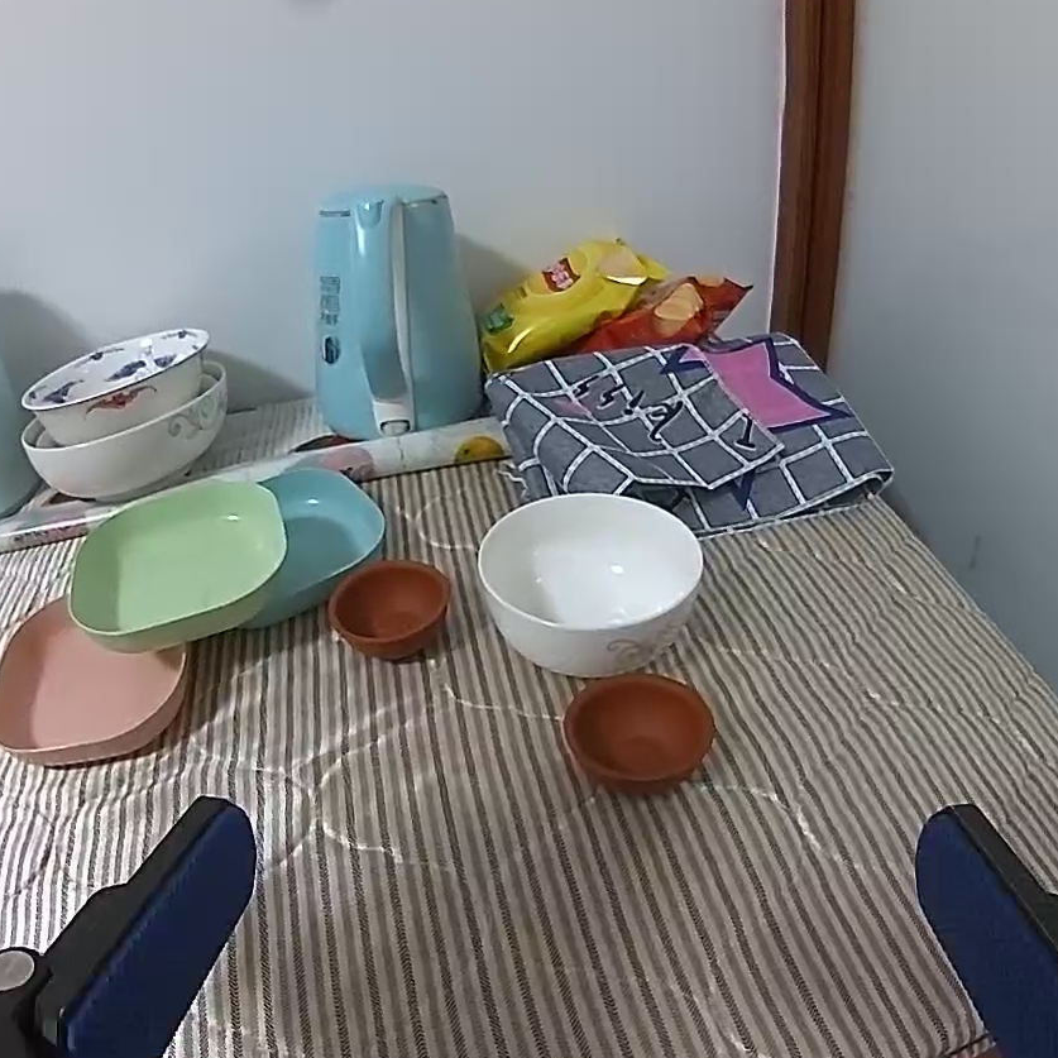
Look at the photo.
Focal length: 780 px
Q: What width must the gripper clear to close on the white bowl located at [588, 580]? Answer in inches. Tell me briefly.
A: About 4.6 inches across.
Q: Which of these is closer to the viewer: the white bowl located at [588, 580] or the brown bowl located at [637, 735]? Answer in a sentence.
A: The brown bowl is closer to the camera.
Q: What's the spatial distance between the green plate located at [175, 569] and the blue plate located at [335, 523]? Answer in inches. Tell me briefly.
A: Approximately 4.9 inches.
